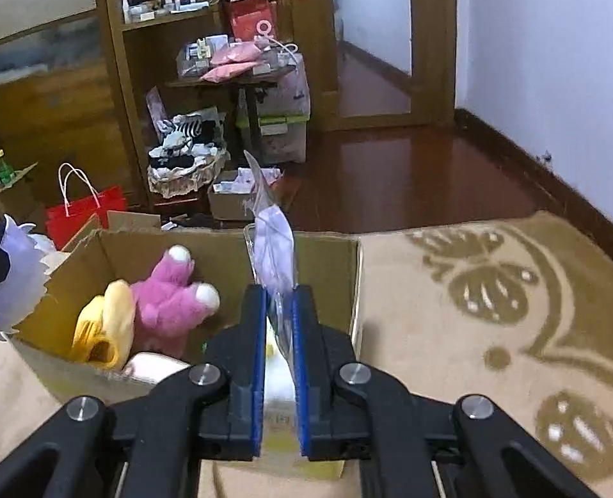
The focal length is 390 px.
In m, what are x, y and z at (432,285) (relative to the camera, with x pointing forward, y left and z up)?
(0.396, -0.130, -0.040)

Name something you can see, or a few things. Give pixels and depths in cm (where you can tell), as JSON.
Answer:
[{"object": "beige flowered blanket", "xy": [535, 347], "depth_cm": 31.3}, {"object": "pink plush", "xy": [173, 296], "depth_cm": 30.2}, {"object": "clear plastic bag", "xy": [272, 257]}, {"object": "yellow plush", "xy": [103, 324], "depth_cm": 26.2}]

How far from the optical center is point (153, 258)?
339mm

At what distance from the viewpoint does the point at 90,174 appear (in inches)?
54.90

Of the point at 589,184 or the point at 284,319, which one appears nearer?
the point at 284,319

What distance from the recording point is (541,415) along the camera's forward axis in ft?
0.832

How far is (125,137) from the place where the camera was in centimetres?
127.7

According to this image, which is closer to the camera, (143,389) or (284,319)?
(284,319)

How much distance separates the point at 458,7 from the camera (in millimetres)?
1650

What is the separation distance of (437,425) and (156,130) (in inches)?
59.83

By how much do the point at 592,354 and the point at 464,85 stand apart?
6.432 feet

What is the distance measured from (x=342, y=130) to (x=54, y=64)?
145.9 centimetres

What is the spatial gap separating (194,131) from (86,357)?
1.203 metres

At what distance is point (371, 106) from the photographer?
2.019 meters

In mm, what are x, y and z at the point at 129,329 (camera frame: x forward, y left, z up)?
(278, 134, -65)

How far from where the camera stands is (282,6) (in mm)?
1574

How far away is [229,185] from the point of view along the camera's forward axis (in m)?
1.313

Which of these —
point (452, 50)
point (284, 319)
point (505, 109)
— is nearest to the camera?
point (284, 319)
